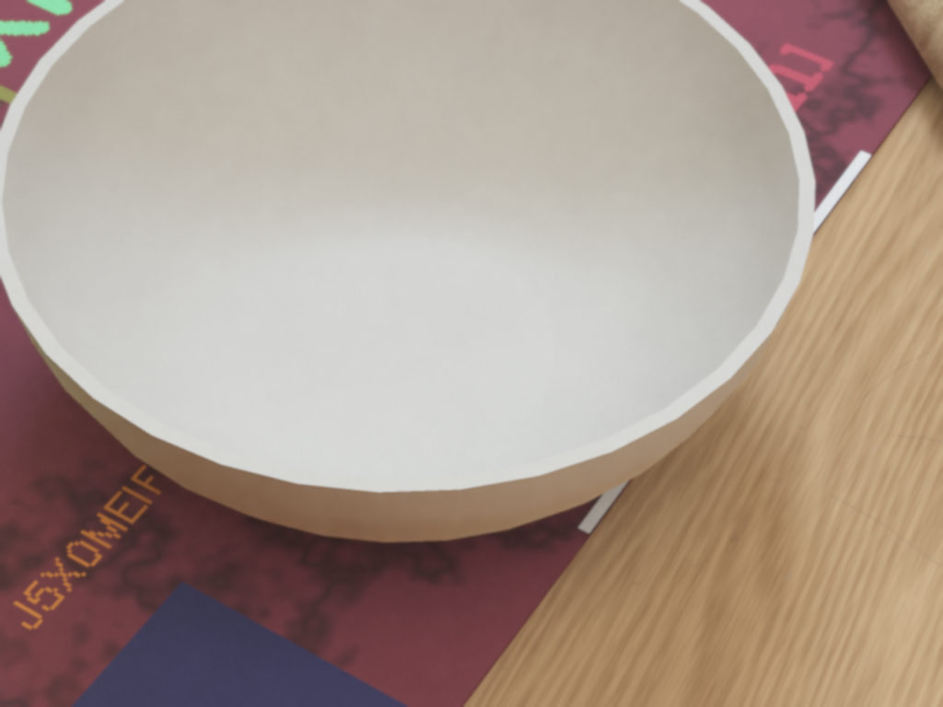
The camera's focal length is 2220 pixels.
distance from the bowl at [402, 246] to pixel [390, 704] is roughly twelve centimetres
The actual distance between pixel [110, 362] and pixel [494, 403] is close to eight centimetres.
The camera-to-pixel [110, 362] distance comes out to forty-five centimetres.
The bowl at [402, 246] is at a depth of forty-nine centimetres.
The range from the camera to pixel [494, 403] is forty-six centimetres.
